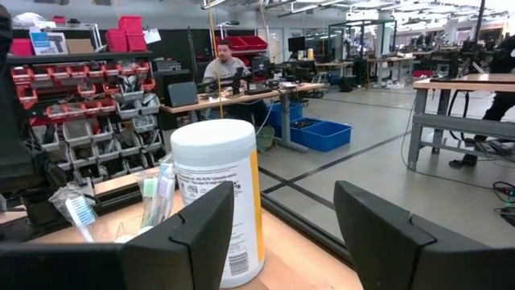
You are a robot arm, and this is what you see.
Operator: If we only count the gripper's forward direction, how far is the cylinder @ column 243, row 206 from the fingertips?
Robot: 6.9 in
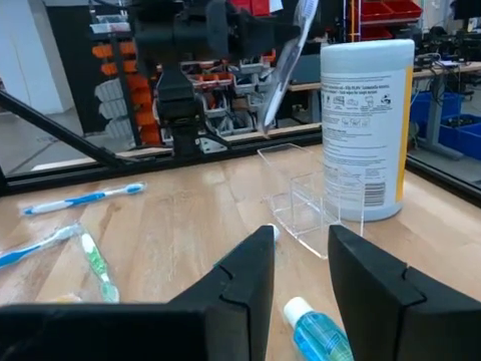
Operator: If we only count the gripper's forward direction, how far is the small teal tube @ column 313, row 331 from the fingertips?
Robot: 3.6 in
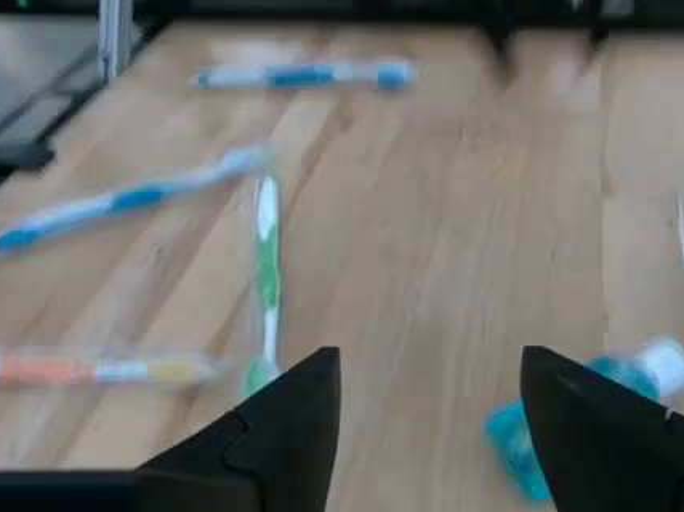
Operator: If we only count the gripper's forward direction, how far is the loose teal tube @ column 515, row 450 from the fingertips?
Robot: 2.8 in
